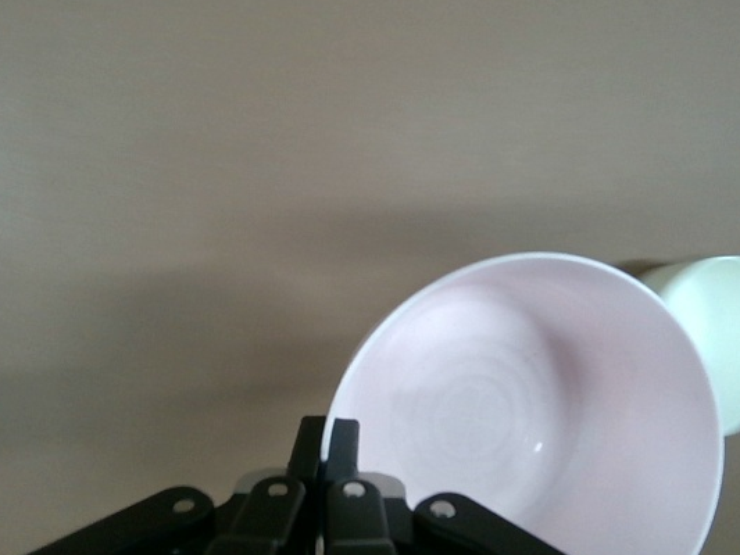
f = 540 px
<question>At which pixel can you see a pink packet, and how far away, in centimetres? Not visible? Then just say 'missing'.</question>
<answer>missing</answer>
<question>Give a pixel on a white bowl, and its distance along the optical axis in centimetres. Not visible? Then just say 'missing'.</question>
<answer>(525, 415), 18.4 centimetres</answer>
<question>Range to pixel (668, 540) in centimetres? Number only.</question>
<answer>15.1</answer>
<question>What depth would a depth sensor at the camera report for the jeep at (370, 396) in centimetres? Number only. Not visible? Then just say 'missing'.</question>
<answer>missing</answer>
